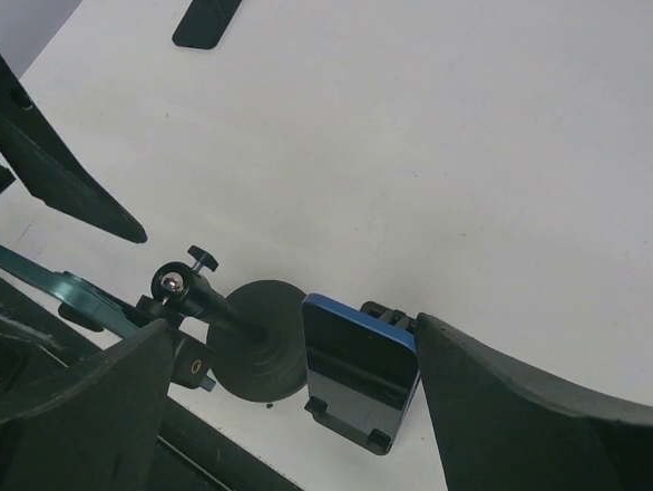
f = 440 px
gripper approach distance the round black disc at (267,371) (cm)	10
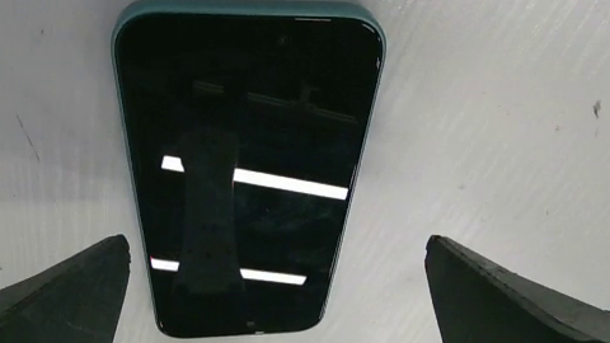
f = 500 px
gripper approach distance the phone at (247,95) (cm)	3
